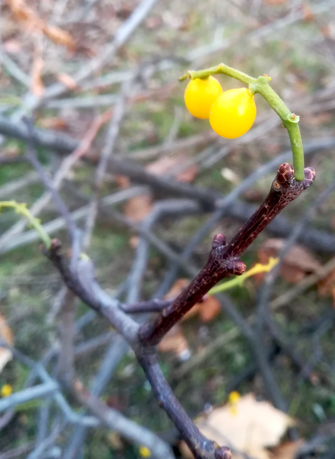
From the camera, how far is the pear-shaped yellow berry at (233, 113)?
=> 80mm
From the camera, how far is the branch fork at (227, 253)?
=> 88mm
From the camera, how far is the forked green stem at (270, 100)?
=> 74mm
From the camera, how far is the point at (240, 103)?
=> 80mm
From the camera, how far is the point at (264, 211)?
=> 81mm
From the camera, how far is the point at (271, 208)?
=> 80mm
